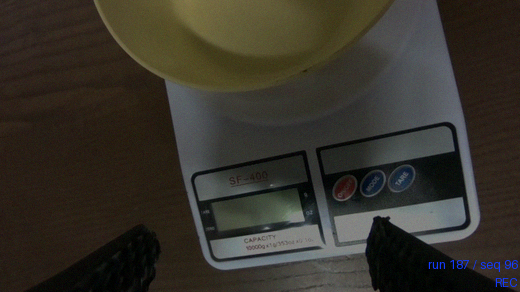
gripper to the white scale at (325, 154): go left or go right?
Right.
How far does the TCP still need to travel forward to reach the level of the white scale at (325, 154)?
5.4 cm.
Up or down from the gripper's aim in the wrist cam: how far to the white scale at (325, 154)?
0.6 cm up.
